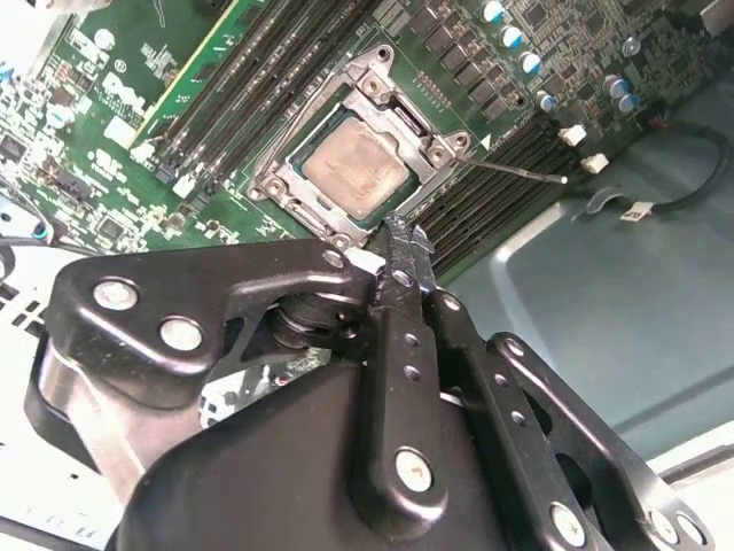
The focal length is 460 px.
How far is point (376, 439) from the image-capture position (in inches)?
2.54

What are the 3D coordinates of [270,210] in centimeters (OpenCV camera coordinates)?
(-5.1, -3.4, 24.8)

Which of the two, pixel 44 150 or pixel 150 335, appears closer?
pixel 150 335

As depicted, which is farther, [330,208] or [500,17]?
[330,208]

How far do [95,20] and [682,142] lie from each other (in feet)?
0.875

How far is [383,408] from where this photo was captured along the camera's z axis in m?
0.071

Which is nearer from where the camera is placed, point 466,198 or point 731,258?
point 731,258

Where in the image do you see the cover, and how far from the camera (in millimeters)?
(381, 84), 208 millimeters

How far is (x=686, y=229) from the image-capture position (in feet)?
0.596

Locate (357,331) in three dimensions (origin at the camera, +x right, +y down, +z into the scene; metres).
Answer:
(-0.002, 0.014, 0.111)

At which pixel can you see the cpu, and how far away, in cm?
[358, 167], 22.6 cm

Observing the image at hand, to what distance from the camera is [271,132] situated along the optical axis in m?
0.223

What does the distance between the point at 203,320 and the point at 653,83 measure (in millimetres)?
235

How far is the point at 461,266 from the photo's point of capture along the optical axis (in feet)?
0.880

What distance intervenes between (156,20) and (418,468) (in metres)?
0.215

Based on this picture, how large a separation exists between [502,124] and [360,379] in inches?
7.12

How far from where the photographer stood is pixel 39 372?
72 mm

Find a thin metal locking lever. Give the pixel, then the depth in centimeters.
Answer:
(522, 172), 22.9 centimeters

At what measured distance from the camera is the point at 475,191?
0.793 feet

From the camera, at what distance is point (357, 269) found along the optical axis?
124mm
